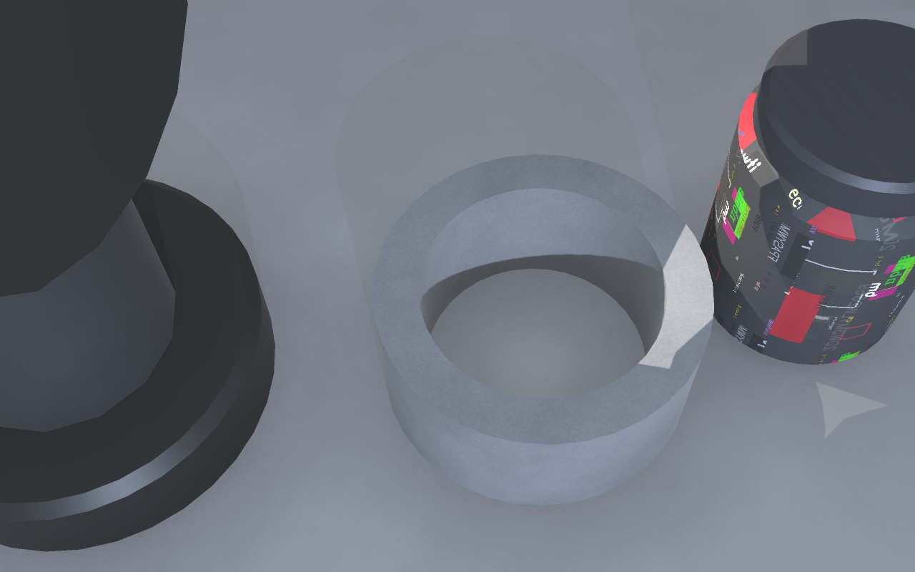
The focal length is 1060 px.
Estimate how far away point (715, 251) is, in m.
0.35
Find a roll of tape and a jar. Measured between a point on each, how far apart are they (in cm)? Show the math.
Roll of tape: at (558, 235), depth ≈ 36.7 cm
Jar: at (820, 196), depth ≈ 29.2 cm
Difference in the image plane ≈ 6.5 cm
Depth difference = 36.7 - 29.2 = 7.5 cm
Straight-line distance = √(difference in the image plane² + depth difference²) = √(6.5² + 7.5²) = 9.9 cm
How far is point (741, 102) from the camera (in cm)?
42.6
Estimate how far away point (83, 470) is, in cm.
31.0
